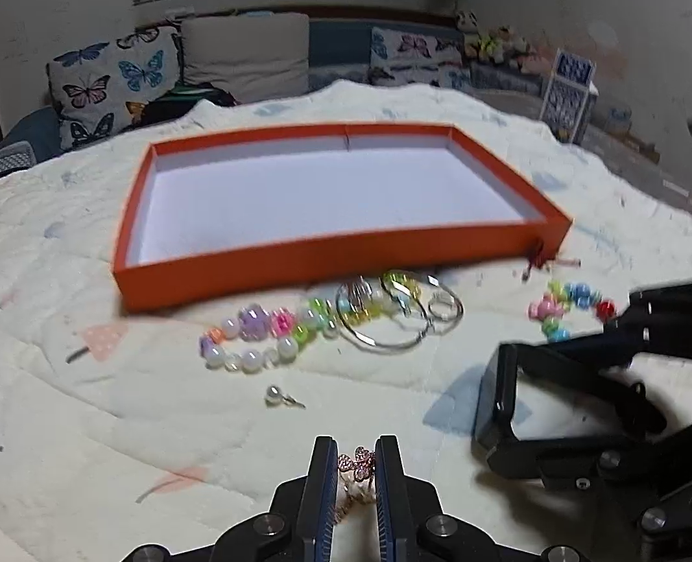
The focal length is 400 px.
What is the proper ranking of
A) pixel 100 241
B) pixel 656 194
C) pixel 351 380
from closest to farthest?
1. pixel 351 380
2. pixel 100 241
3. pixel 656 194

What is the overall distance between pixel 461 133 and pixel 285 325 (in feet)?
0.96

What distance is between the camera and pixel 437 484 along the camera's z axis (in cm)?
13.9

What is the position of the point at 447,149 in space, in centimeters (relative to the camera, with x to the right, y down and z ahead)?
(10.5, -14.2, 39.8)

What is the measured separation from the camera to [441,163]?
0.37m

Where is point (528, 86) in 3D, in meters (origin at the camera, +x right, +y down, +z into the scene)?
(0.963, -1.096, 1.822)

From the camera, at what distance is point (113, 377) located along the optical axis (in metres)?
0.17

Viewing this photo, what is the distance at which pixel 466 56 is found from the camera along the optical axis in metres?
2.13

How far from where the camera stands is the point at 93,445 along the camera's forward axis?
140 millimetres

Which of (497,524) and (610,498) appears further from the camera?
(497,524)

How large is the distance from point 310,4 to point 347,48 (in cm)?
62.2

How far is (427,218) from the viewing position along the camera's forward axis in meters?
0.29

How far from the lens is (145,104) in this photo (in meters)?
1.47

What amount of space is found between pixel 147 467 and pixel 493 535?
14.2 centimetres

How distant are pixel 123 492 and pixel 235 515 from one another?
0.05m

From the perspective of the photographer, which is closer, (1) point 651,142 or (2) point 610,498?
(2) point 610,498

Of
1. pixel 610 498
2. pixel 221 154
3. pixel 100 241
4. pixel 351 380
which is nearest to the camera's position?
pixel 610 498

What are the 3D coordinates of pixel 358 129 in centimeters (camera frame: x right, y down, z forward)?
(1.1, -14.8, 36.9)

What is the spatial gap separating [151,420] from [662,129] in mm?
2201

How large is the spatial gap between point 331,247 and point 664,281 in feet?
0.91

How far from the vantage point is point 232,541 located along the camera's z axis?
0.07 m

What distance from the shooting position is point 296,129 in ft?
1.16

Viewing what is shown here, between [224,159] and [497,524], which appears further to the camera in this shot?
[224,159]
